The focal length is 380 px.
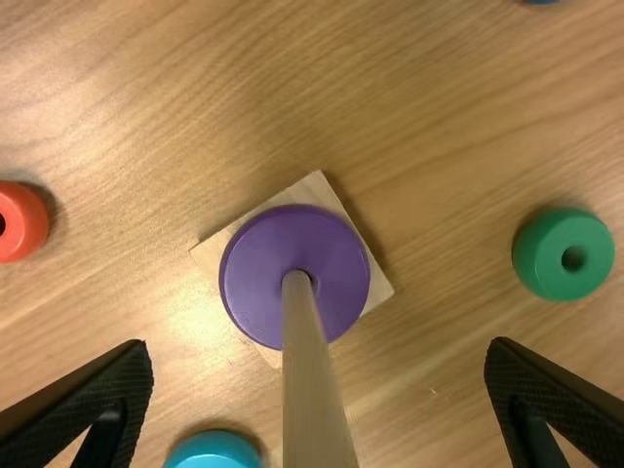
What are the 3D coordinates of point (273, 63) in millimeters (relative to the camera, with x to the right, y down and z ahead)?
(-23, -93, 211)

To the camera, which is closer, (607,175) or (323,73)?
(323,73)

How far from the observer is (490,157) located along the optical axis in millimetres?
232

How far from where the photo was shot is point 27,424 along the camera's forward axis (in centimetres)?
5.7

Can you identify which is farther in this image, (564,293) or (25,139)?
(564,293)

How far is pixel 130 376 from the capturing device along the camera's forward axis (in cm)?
7.6

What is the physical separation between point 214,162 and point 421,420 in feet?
0.706

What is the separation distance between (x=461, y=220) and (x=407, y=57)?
103 mm

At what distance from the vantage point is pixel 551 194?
24.0 centimetres

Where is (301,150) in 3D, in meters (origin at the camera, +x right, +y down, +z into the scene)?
(-0.008, -0.047, 0.220)

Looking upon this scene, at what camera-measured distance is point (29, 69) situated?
7.83 inches

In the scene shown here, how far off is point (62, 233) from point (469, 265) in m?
0.243

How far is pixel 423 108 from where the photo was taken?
8.78 inches

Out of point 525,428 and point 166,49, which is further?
point 166,49

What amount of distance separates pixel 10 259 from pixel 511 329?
30.0cm

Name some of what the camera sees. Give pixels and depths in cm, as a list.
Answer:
- peg [317, 390]: 8.8 cm

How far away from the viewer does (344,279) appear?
0.191m

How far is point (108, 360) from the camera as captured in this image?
0.074 meters
